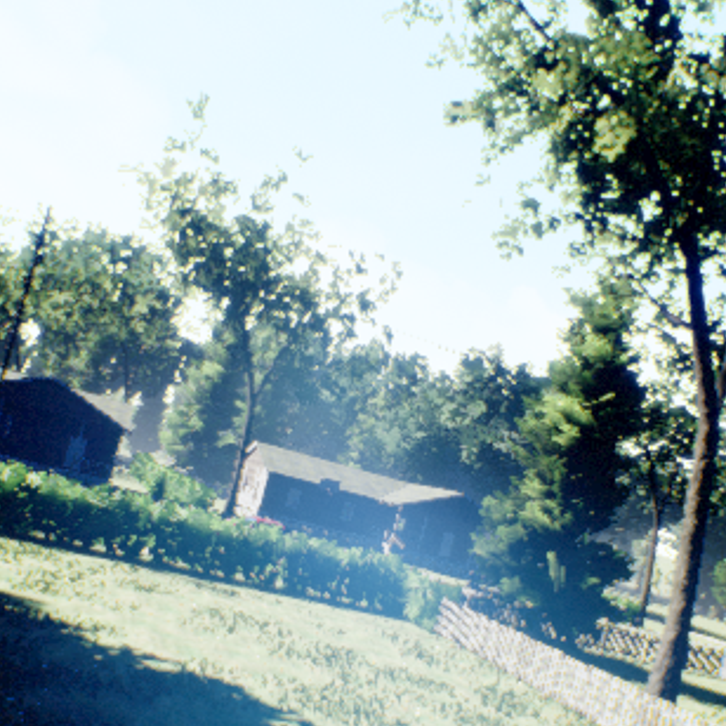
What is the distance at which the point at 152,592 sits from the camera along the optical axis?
20568 millimetres

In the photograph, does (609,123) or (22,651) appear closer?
(22,651)

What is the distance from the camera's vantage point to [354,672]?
17.3 m

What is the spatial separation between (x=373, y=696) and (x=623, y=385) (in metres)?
20.9

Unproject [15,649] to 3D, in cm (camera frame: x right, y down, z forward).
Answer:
(-609, 505, 1254)

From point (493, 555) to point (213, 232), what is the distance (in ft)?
86.0

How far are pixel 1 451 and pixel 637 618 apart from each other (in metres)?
48.3

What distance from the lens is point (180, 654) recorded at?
15.0m

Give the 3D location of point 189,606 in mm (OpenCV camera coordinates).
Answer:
(-4802, 6815, 20033)

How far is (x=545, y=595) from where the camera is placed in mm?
30307

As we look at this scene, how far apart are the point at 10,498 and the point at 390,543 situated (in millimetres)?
38946

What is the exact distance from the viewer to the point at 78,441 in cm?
4874

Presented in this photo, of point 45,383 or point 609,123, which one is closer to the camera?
point 609,123

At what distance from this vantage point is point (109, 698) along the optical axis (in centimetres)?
1128

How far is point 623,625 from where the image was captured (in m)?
52.1

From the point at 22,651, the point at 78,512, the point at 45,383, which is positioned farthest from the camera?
the point at 45,383

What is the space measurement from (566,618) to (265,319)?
3358 centimetres

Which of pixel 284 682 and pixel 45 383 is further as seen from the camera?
pixel 45 383

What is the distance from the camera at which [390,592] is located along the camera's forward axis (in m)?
29.7

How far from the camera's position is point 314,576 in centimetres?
2783

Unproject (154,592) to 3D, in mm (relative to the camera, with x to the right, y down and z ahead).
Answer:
(-5969, 6639, 20735)

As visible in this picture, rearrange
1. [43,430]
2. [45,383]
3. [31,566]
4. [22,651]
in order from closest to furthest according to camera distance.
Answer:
[22,651] → [31,566] → [45,383] → [43,430]

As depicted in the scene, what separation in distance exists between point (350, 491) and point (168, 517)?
3715cm
